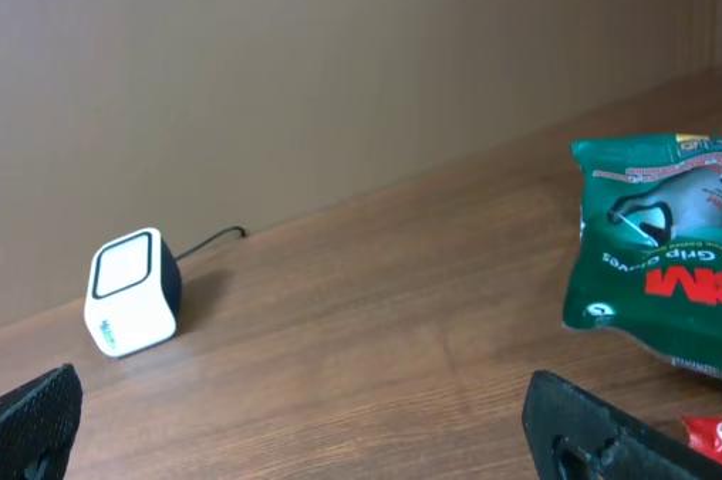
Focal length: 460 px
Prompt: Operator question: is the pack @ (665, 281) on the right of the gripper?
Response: yep

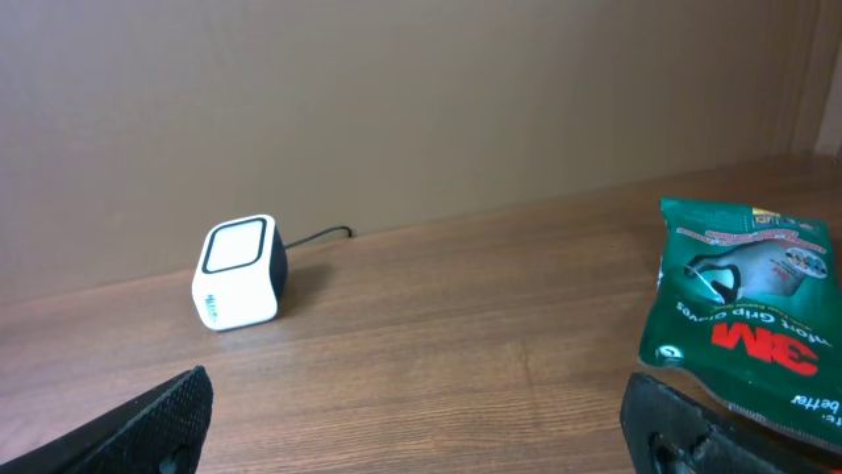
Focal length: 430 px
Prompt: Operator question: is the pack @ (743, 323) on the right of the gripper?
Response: yep

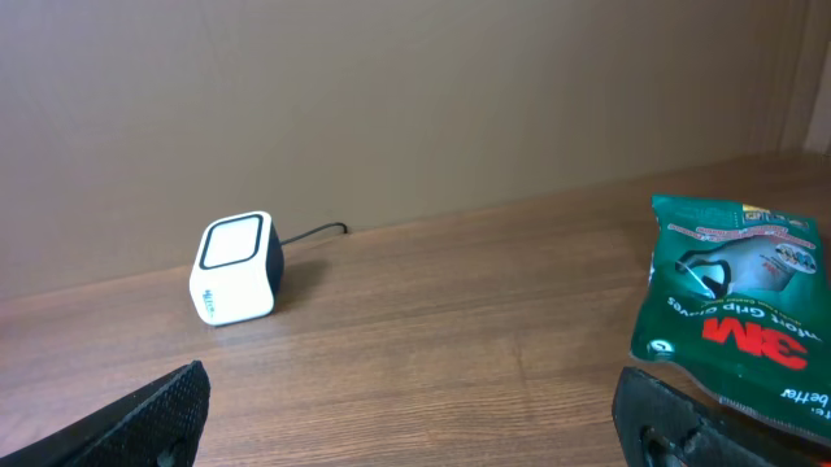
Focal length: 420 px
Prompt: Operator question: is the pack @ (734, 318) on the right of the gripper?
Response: yep

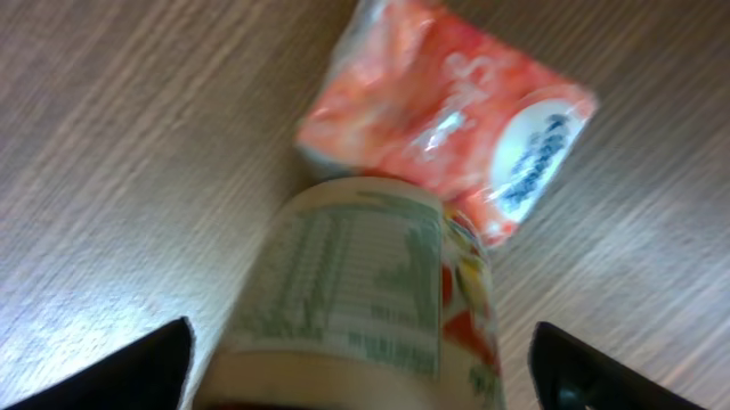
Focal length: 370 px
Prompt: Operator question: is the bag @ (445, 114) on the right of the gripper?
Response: yep

